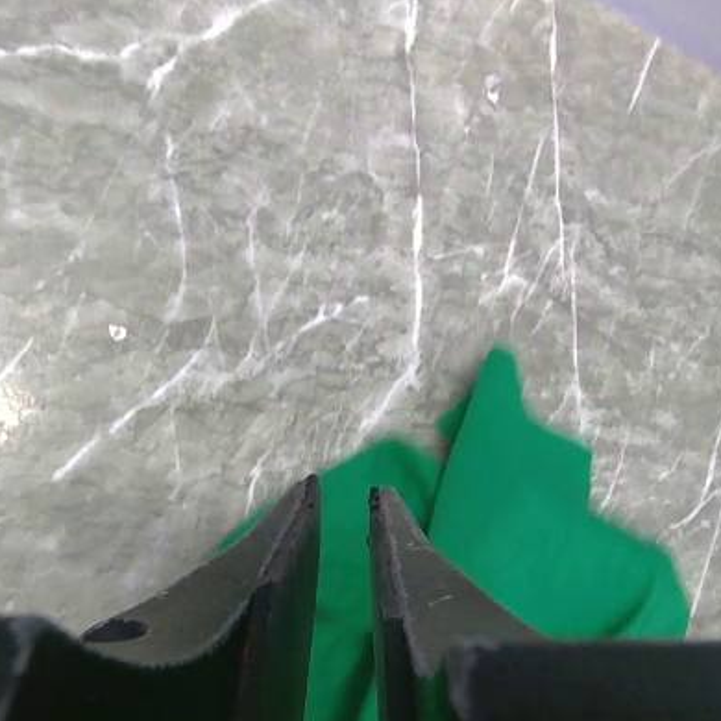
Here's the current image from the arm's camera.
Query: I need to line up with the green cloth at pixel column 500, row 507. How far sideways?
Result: 7.2cm right
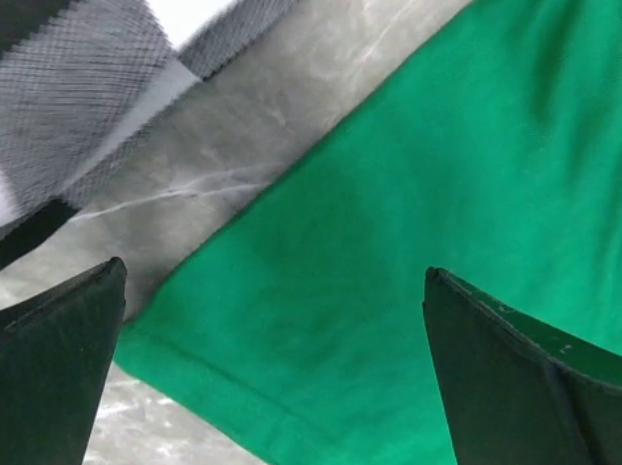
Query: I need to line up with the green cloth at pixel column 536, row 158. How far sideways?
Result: 7.5cm right
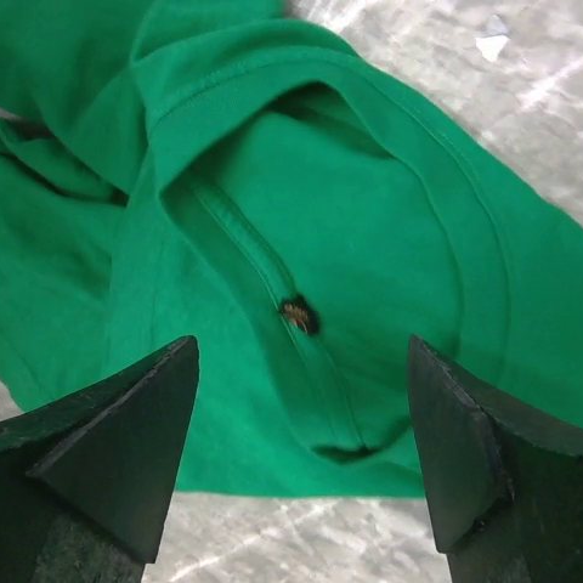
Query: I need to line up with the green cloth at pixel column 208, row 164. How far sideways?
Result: 4.1cm left
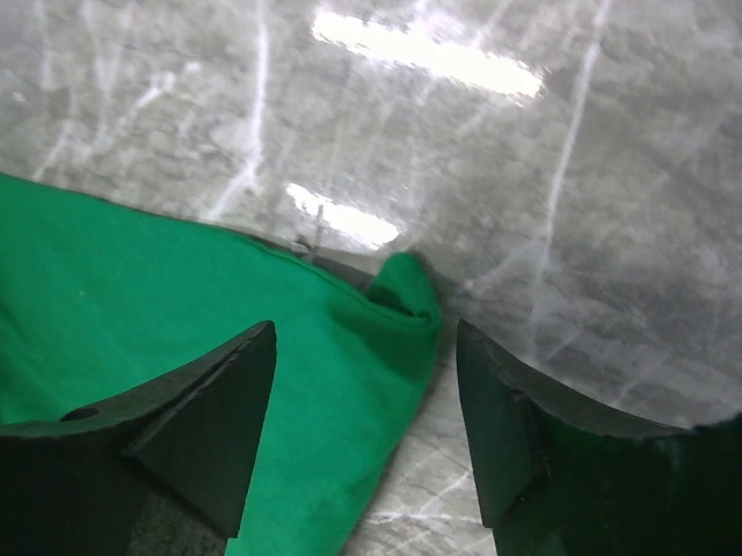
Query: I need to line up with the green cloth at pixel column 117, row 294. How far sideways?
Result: 13.5cm left
